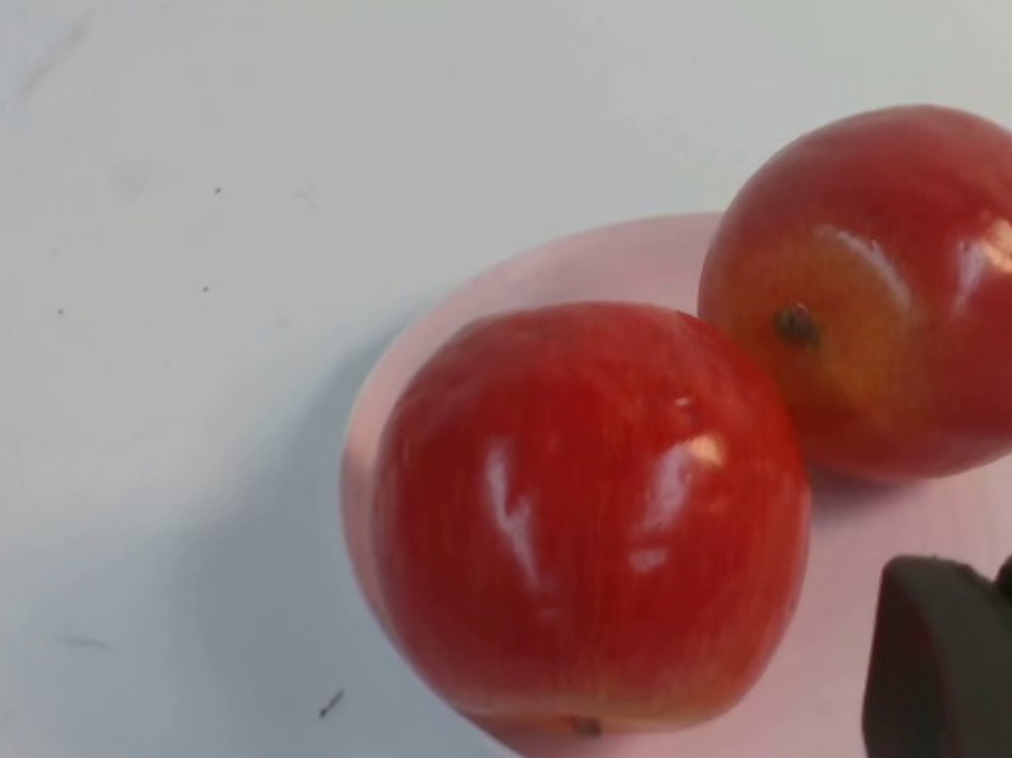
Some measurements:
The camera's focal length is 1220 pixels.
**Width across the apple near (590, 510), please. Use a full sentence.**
For the apple near (590, 510), the width is 76 mm.

